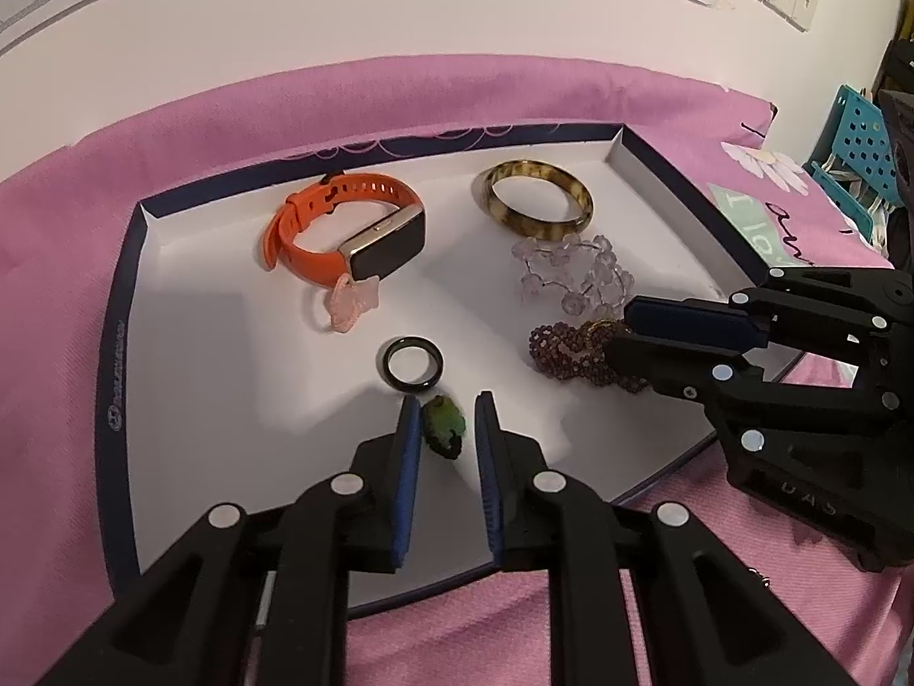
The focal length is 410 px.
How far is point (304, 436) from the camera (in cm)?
12.9
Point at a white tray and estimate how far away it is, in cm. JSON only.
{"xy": [228, 390], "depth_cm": 13.5}
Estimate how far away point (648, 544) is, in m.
0.062
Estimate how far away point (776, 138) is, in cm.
48.1
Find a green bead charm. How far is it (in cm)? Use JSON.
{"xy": [441, 417], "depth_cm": 12.9}
